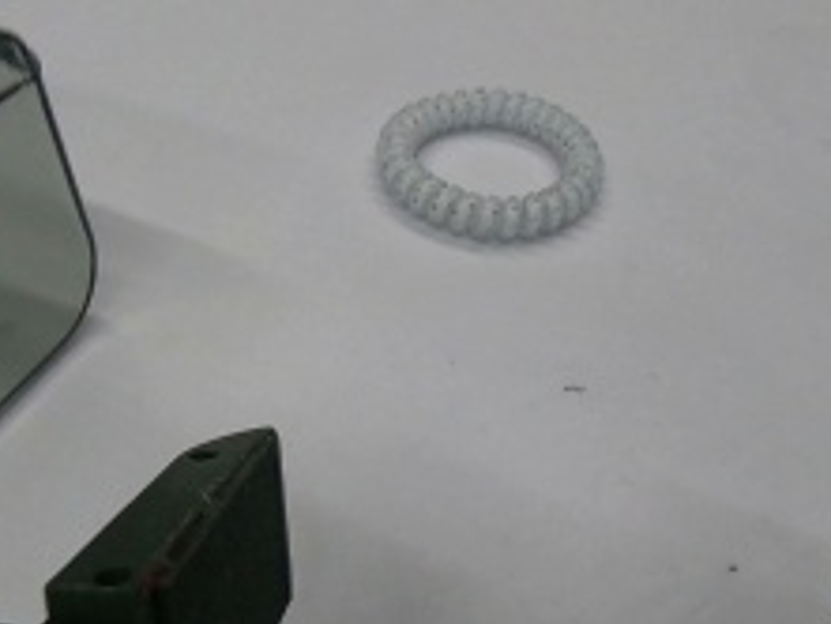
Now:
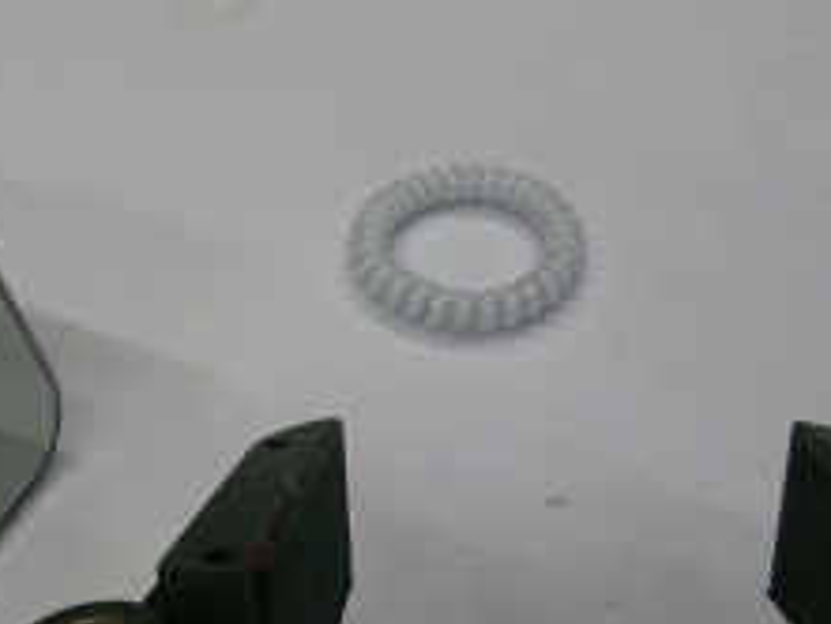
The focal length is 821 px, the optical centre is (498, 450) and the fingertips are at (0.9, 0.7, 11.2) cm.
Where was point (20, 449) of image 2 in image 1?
[50, 312]
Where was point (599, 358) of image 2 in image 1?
[616, 272]
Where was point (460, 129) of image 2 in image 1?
[485, 61]
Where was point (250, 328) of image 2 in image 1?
[278, 221]
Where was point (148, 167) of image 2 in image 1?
[178, 74]
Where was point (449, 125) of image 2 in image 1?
[474, 57]
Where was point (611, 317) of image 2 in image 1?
[627, 236]
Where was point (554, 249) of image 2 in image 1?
[574, 167]
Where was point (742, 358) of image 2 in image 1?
[751, 280]
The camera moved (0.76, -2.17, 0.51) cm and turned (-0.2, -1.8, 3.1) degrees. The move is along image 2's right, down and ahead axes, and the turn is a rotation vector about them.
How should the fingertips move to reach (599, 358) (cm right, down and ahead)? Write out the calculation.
Match in image 1: (616, 272)
Lens distortion: small
Without the rotation = (616, 272) rotated by (0.2, 1.8, -3.1) degrees = (633, 261)
Parallax in y = 261 - 358 = -97 px
Pixels from centre = 261 - 450 = -189 px
Depth = (focal length · move down - pixels from centre · move ahead) / parallax = (821 · (-2.17) - (-189) · 0.51) / (-97) = (-1781.57 - (-96.39)) / (-97) = -1685.18 / (-97) = 17.4 cm
Right of the camera = (x - centre x) · depth / focal length = (599 - 498) · 17.4 / 821 = 2.1 cm
Down from the camera = (y - centre y) · depth / focal length = (358 - 450) · 17.4 / 821 = -1.9 cm
Offset = (right, down, depth) - fingertips = (2.1, -1.9, 17.4) - (0.9, 0.7, 11.2) = (1.2, -2.6, 6.2) cm
Is that point where the fingertips would close? no
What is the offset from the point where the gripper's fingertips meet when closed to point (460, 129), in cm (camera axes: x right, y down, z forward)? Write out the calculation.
Match in image 1: (485, 61)
Lens distortion: small
Without the rotation = (485, 61) rotated by (0.2, 1.8, -3.1) degrees = (490, 58)
Parallax in y = 58 - 129 = -71 px
Pixels from centre = 58 - 450 = -392 px
Depth = (focal length · move down - pixels from centre · move ahead) / parallax = (821 · (-2.17) - (-392) · 0.51) / (-71) = (-1781.57 - (-199.92)) / (-71) = -1581.65 / (-71) = 22.3 cm
Right of the camera = (x - centre x) · depth / focal length = (460 - 498) · 22.3 / 821 = -1.0 cm
Down from the camera = (y - centre y) · depth / focal length = (129 - 450) · 22.3 / 821 = -8.7 cm
Offset = (right, down, depth) - fingertips = (-1.0, -8.7, 22.3) - (0.9, 0.7, 11.2) = (-1.9, -9.4, 11.1) cm
Is that point where the fingertips would close? no
